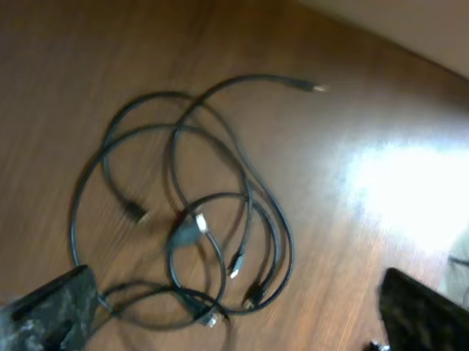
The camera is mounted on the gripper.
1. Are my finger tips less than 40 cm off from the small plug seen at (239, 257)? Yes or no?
yes
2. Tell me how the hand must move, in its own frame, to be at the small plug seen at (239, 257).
0.6 cm to the right, 17.3 cm down and 22.6 cm forward
